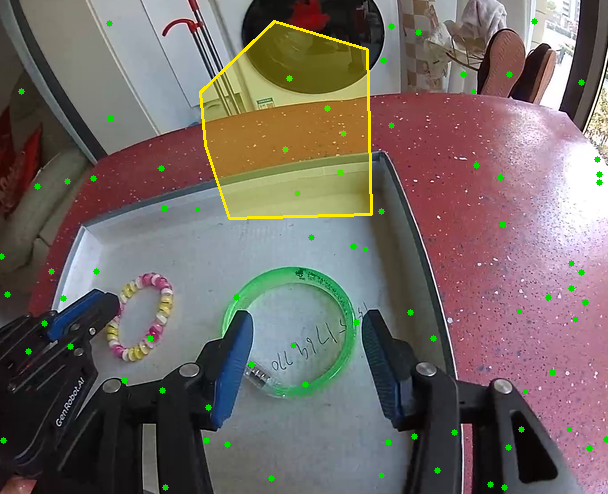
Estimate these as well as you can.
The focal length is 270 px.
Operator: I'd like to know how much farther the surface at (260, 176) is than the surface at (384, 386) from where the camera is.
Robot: 11.1 centimeters
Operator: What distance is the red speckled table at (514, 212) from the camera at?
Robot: 16.7 centimeters
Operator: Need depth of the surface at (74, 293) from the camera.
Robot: 19.0 centimeters
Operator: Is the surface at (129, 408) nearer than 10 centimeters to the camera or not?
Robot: Yep
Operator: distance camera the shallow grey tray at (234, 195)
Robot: 19.9 centimeters
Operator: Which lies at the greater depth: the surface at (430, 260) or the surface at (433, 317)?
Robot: The surface at (430, 260)
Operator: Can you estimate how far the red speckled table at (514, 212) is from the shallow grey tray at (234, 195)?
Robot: 22.0 centimeters
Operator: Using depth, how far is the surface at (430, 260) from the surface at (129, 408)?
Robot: 17.6 centimeters
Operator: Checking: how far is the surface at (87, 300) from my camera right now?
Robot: 15.0 centimeters
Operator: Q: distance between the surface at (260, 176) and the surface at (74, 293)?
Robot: 21.1 centimeters
